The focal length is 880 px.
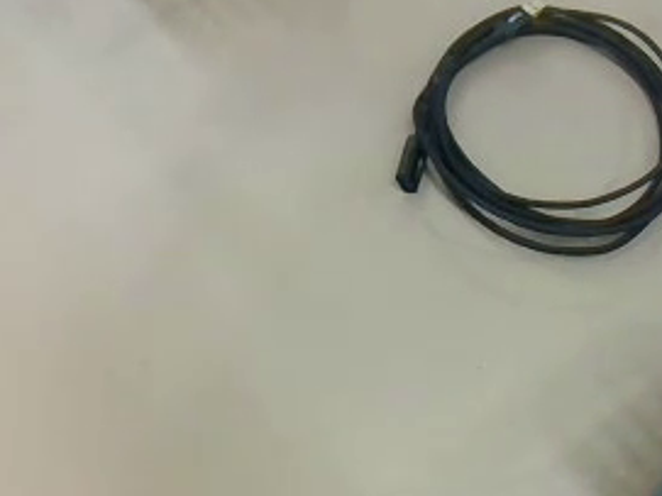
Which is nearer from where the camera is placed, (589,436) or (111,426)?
(589,436)

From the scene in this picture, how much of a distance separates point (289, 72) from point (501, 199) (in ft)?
0.55

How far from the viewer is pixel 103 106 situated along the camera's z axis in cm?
56.3

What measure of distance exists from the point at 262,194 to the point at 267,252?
4.0cm

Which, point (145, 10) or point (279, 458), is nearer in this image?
point (279, 458)

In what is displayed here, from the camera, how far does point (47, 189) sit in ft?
1.76

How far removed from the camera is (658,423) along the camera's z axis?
1.384ft

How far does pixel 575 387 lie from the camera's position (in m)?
0.44

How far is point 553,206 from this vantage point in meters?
0.48

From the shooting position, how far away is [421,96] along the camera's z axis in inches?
20.52

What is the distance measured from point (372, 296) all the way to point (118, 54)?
0.26m

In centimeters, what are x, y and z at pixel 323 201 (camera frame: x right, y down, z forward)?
(-0.4, -2.7, 50.7)

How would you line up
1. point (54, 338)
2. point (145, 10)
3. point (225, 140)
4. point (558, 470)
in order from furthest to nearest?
point (145, 10)
point (225, 140)
point (54, 338)
point (558, 470)

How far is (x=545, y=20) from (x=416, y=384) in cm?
25.3

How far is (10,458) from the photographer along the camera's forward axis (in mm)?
453

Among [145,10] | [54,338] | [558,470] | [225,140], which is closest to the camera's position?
[558,470]

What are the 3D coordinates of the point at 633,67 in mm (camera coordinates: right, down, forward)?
(187, -116, 522)

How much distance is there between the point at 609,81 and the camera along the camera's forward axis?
0.53 m

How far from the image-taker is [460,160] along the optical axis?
1.628 ft

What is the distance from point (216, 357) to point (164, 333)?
0.03m

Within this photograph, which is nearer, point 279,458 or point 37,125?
point 279,458

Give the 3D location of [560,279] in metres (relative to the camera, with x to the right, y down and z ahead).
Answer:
(0.124, 0.016, 0.467)

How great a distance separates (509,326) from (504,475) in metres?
0.08
